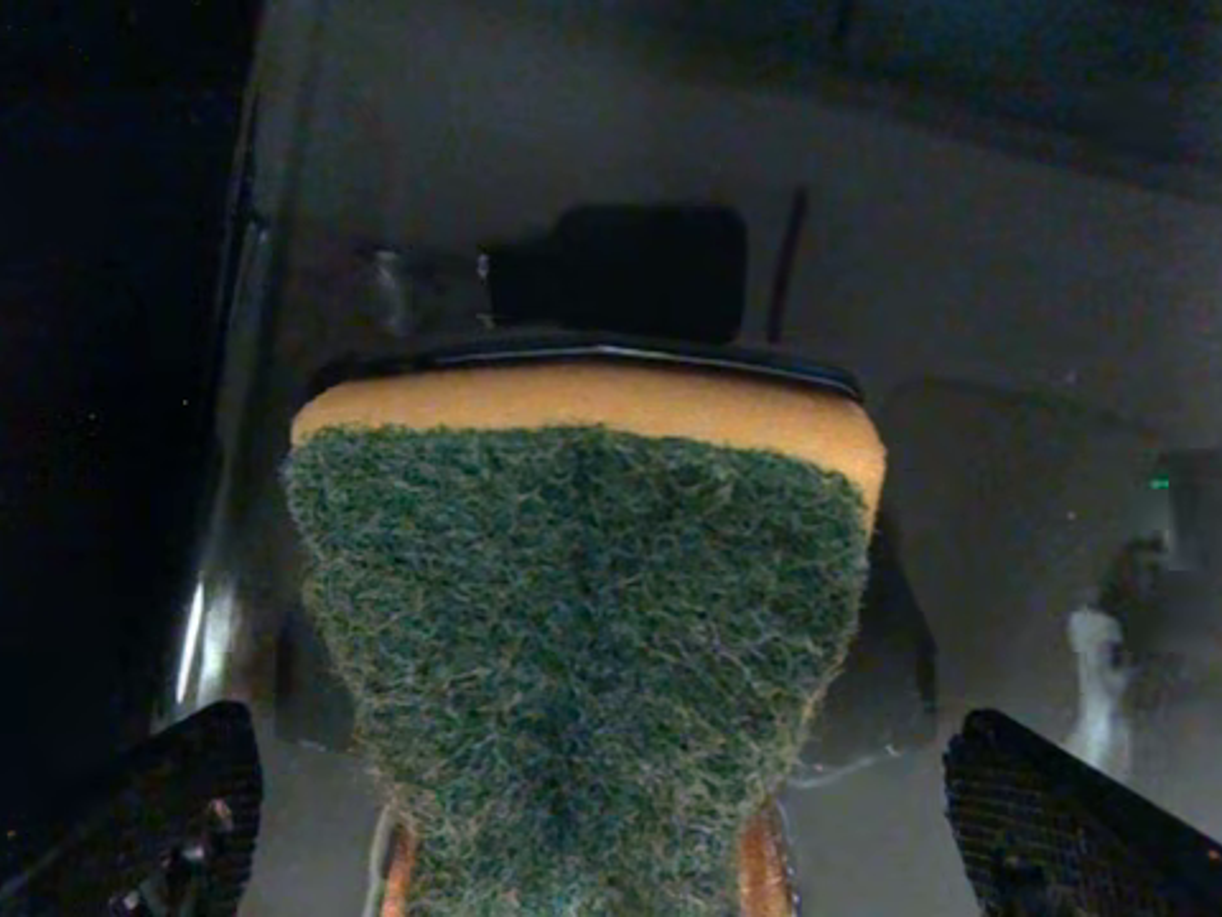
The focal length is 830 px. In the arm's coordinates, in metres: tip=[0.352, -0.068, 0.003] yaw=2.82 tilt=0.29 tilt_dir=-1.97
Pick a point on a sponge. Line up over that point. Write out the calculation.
Sponge: pixel (584, 587)
Where the gripper would land: (592, 753)
Gap right in the image ≈ -0.002 m
Gap up in the image ≈ 0.024 m
Image right, in the arm's axes = (cos(yaw), sin(yaw)) = (cos(2.82), sin(2.82)) = (-0.949, 0.316)
Image up, in the arm's axes = (-sin(yaw), cos(yaw)) = (-0.316, -0.949)
Move = gap right · image right + gap up · image up = -0.002 · (-0.949, 0.316) + 0.024 · (-0.316, -0.949) = (-0.006, -0.023) m
Goal = tip + move = (0.352, -0.068) + (-0.006, -0.023) = (0.346, -0.091) m
Distance to move = √((-0.006)² + (-0.023)²) = 0.024 m
Lined up already (within 0.02 m)? 0.024 ≥ 0.02, so no
